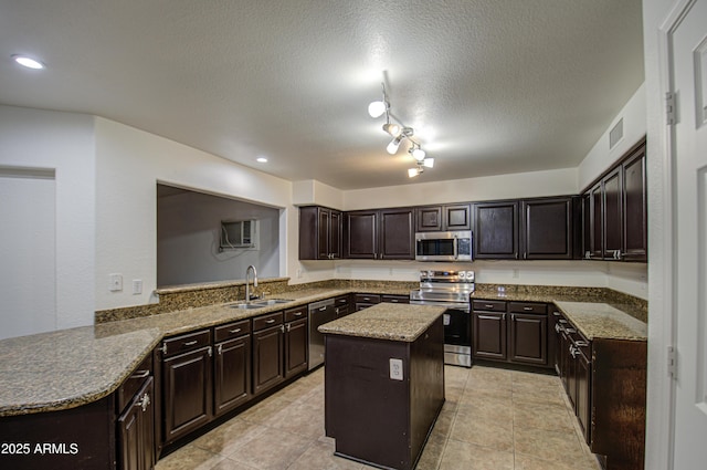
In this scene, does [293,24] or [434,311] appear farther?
[434,311]

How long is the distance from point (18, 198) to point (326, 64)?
8.20 ft

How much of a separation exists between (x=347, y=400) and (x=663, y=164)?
2127mm

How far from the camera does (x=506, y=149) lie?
337cm

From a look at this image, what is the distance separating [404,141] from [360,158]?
0.70 meters

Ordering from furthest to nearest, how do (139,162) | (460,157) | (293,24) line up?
(460,157) → (139,162) → (293,24)

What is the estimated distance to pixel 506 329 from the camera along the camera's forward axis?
396 centimetres

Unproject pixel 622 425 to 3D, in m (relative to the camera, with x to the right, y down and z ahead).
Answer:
(1.69, 1.20, 2.01)

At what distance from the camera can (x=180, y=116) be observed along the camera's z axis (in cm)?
246

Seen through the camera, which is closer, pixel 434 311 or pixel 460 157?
pixel 434 311

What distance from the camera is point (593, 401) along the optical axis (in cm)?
209

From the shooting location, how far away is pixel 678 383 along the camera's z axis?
1074mm

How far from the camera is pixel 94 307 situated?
2.42 m

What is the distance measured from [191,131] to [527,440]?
3.70 metres

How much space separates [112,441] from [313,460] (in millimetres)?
1342

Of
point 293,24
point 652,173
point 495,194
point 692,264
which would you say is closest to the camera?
point 692,264

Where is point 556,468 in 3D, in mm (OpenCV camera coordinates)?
(1356, 1559, 2141)

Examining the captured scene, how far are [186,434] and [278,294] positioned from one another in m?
1.99

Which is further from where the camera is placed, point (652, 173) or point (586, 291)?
point (586, 291)

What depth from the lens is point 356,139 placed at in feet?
9.96

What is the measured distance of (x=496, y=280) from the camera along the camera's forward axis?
14.9 ft

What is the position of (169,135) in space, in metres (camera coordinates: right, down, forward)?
(-1.64, -0.89, 2.85)

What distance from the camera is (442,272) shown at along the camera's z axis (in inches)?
188
